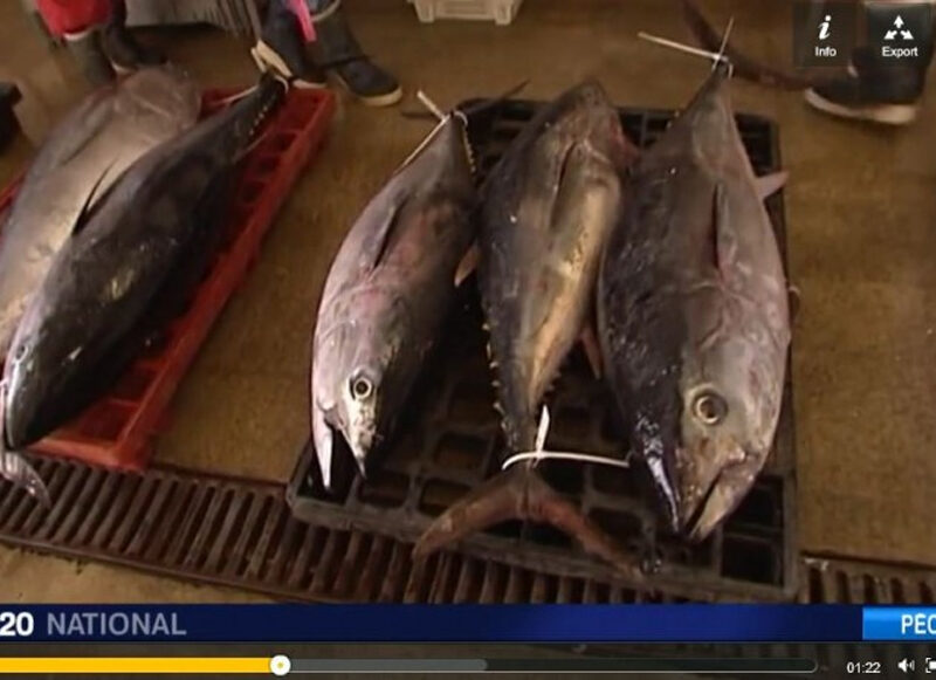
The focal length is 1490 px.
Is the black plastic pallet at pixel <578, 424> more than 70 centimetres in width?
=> yes
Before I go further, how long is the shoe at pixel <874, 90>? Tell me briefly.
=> 30 centimetres, roughly.
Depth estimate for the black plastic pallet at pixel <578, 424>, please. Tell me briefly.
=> 306 centimetres from the camera.
